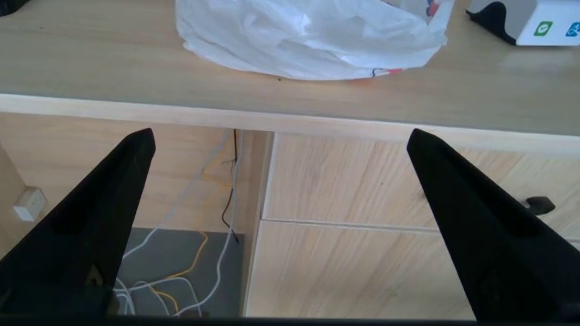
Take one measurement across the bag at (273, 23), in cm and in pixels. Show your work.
True size ≈ 26.2 cm
Edges: (177, 23), (447, 23)
Apparent size = 447 - 177 = 270 px
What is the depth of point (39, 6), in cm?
39.7
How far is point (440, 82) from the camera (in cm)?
33.0
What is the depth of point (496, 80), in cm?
34.2
